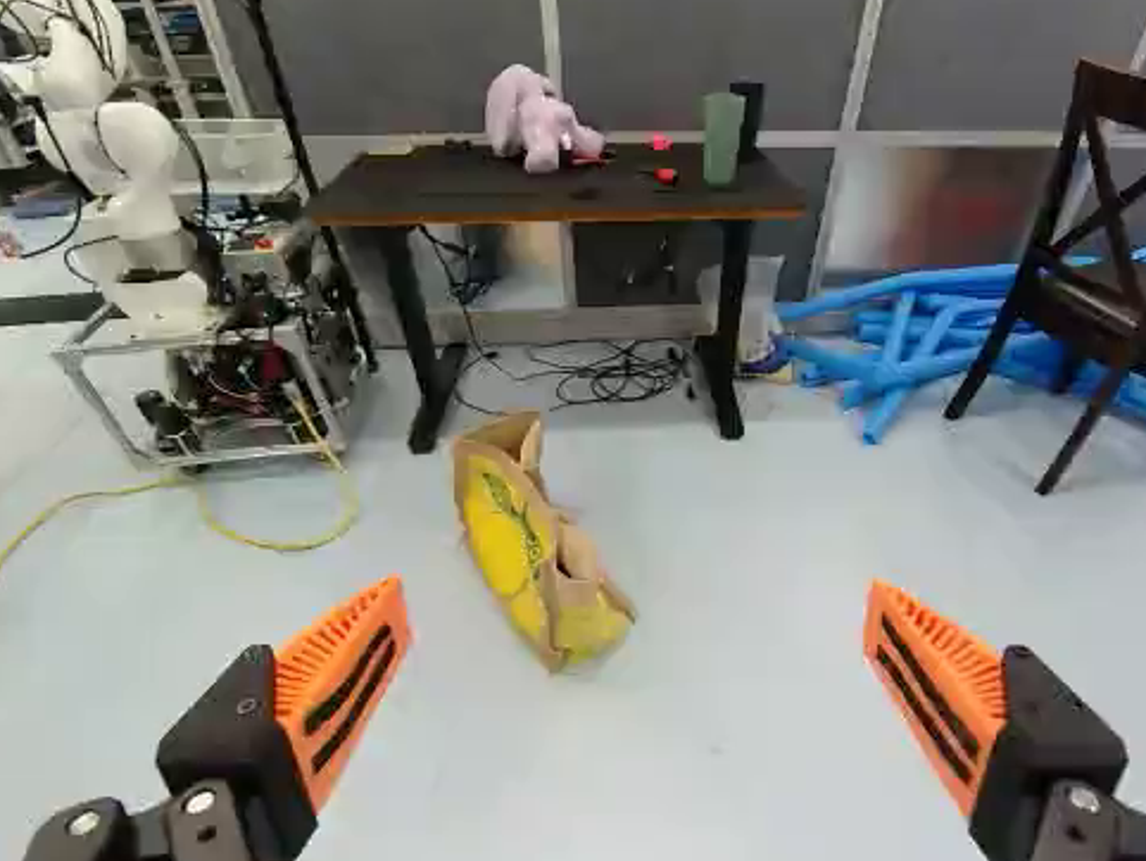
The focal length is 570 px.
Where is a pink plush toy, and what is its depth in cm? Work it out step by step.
Location: (529, 122)
Opposite edges: (505, 156), (562, 102)
Apparent size = sqrt((562 - 505)^2 + (156 - 102)^2) = 79 px
True size: about 19.6 cm
Distance = focal length * true size / apparent size = 570 * 19.6 / 79 = 141.4 cm
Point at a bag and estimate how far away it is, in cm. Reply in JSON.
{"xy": [538, 562], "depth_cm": 98.1}
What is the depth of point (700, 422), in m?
1.70
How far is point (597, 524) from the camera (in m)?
1.38
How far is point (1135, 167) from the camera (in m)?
1.78
